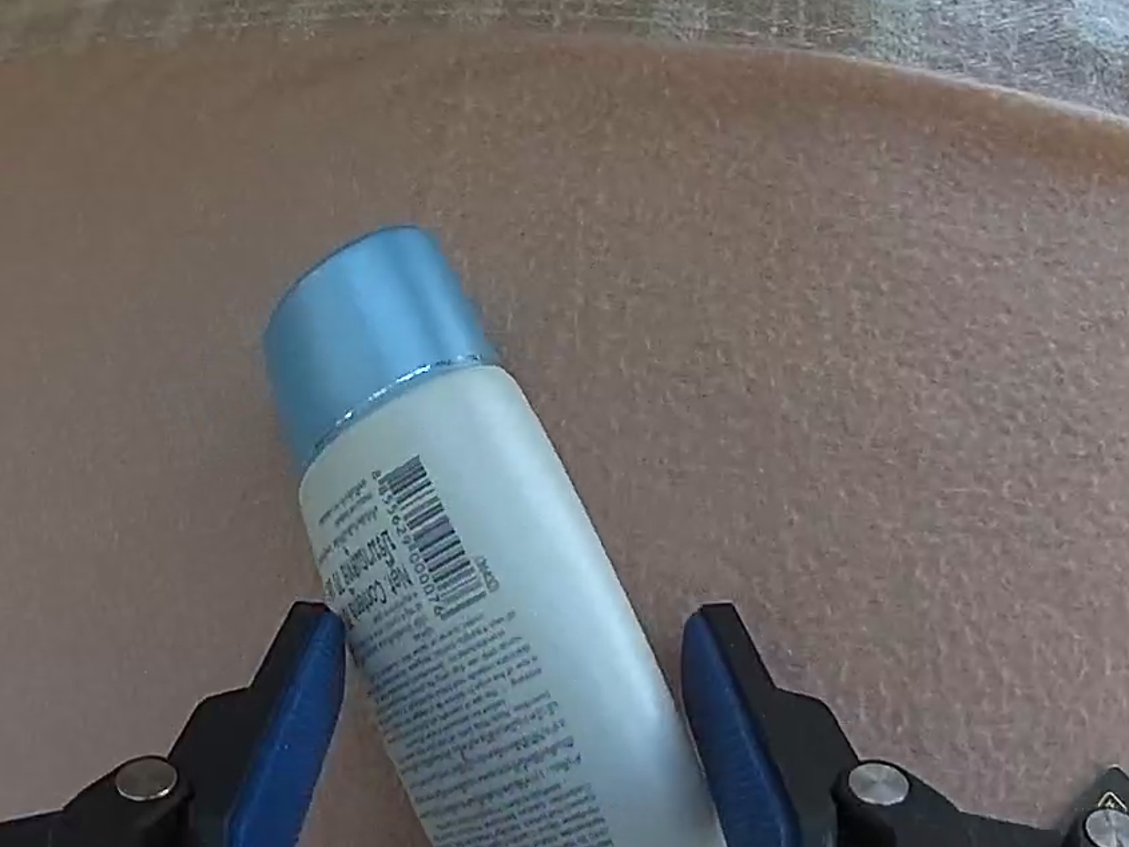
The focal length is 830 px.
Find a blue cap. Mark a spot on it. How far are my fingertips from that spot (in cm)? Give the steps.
Where the fingertips would meet: at (516, 639), depth ≈ 12.9 cm
Blue cap: at (382, 318), depth ≈ 12.1 cm
Forward = object depth - fingertip depth = 12.1 - 12.9 = -0.8 cm
Right of the fingertips ≈ -2.0 cm
Down from the fingertips ≈ -5.0 cm
Straight-line distance = sqrt(forward^2 + right^2 + down^2) = sqrt((-0.8)^2 + (-2.0)^2 + (-5.0)^2) = 5.4 cm
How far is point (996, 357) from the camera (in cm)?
12.5
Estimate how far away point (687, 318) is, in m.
0.142
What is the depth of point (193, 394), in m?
0.166
